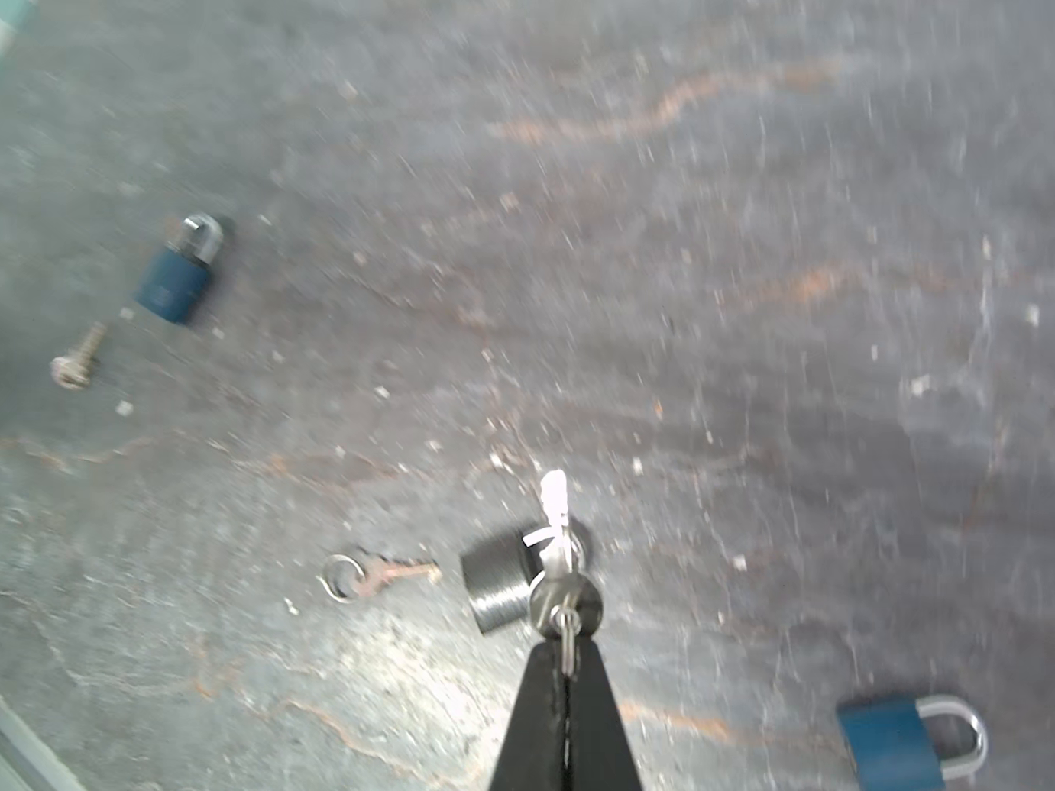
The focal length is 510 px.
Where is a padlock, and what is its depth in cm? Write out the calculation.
Position in the image: (897, 760)
Edges: (851, 755), (986, 732)
Size in pixels = √((986 - 851)² + (755 - 732)²) = 137 px
Actual size ≈ 4.6 cm
Depth = focal length × actual size / size in pixels = 510 × 4.6 / 137 = 17.1 cm
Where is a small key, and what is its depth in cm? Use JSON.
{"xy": [362, 573], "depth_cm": 23.7}
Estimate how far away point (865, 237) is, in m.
0.218
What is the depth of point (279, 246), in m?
0.303
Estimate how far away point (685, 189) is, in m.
0.245
